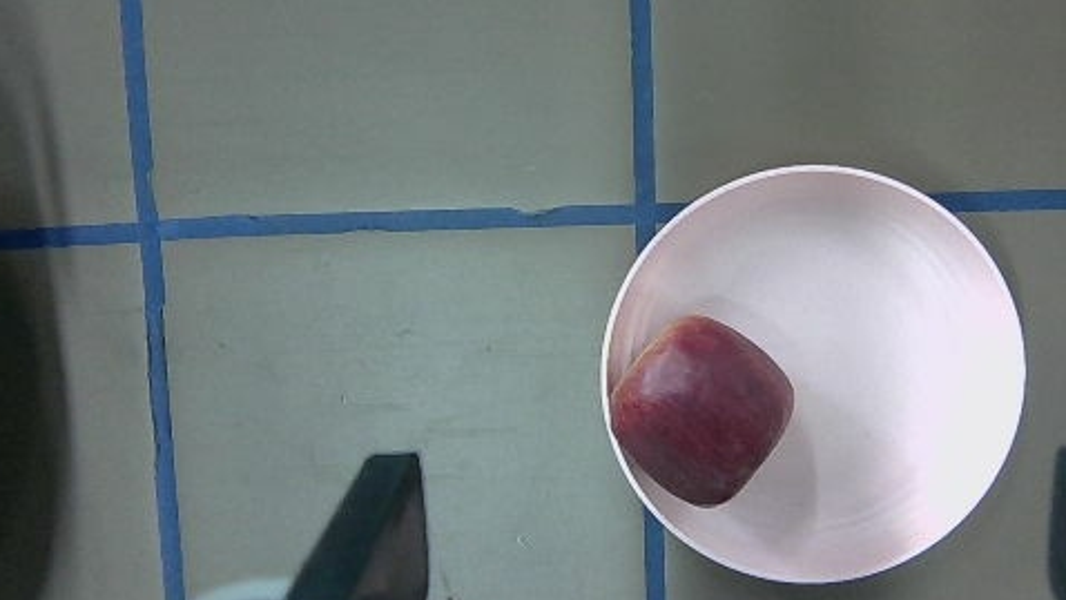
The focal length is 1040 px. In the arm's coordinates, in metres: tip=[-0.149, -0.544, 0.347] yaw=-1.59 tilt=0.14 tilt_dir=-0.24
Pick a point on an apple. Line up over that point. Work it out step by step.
Apple: at (699, 409)
Where the gripper would land: (679, 261)
Offset right in the picture ≈ 0.006 m
Offset up in the picture ≈ -0.056 m
Picture right, in the arm's axes = (cos(yaw), sin(yaw)) = (cos(-1.59), sin(-1.59)) = (-0.019, -1.000)
Picture up, in the arm's axes = (-sin(yaw), cos(yaw)) = (1.000, -0.019)
Move = offset right * picture right + offset up * picture up = 0.006 * (-0.019, -1.000) + (-0.056) * (1.000, -0.019) = (-0.056, -0.005) m
New position = tip + move = (-0.149, -0.544) + (-0.056, -0.005) = (-0.205, -0.549) m
Distance to move = sqrt((-0.056)^2 + (-0.005)^2) = 0.056 m
Lined up already (within 0.02 m)? 0.056 >= 0.02, so no
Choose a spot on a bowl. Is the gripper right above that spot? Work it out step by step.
Bowl: at (868, 291)
Where the gripper would land: (679, 261)
Offset right in the picture ≈ 0.091 m
Offset up in the picture ≈ -0.016 m
Picture right, in the arm's axes = (cos(yaw), sin(yaw)) = (cos(-1.59), sin(-1.59)) = (-0.019, -1.000)
Picture up, in the arm's axes = (-sin(yaw), cos(yaw)) = (1.000, -0.019)
Move = offset right * picture right + offset up * picture up = 0.091 * (-0.019, -1.000) + (-0.016) * (1.000, -0.019) = (-0.018, -0.091) m
New position = tip + move = (-0.149, -0.544) + (-0.018, -0.091) = (-0.167, -0.635) m
Distance to move = sqrt((-0.018)^2 + (-0.091)^2) = 0.093 m
Lined up (within 0.02 m)? 0.093 >= 0.02, so no
